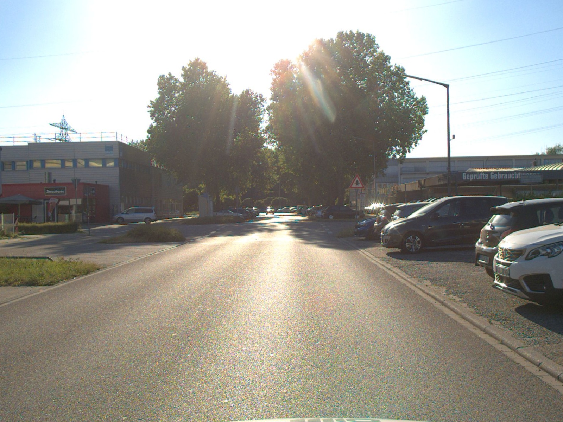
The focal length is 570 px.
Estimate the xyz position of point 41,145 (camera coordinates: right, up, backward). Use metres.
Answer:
(-26.76, 6.97, -64.49)

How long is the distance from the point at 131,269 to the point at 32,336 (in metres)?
8.34

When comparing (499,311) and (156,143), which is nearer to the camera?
(499,311)

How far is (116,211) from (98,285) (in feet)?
175

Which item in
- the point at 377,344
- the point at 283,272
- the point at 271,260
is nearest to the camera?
the point at 377,344

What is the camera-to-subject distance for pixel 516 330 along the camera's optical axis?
275 inches

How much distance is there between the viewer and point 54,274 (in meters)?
14.1

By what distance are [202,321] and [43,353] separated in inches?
82.7

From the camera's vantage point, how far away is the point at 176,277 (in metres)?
13.2

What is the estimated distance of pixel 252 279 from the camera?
12.4 m

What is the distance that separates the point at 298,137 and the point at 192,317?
185 ft

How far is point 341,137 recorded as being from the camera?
64.3 meters

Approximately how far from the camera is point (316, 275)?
512 inches

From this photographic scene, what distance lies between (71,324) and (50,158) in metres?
61.1

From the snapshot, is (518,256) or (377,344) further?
(518,256)

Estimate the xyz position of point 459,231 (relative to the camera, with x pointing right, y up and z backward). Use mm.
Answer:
(5468, -601, -17299)

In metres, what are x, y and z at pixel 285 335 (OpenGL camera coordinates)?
(0.05, -1.46, -7.01)

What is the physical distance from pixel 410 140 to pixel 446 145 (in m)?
29.8

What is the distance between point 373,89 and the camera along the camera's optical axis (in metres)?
63.2

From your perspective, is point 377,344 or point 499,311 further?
point 499,311

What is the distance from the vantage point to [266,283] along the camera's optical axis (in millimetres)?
11892

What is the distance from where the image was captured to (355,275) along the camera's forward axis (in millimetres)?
13021

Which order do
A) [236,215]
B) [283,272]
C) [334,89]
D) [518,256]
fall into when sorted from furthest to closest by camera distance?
[236,215]
[334,89]
[283,272]
[518,256]
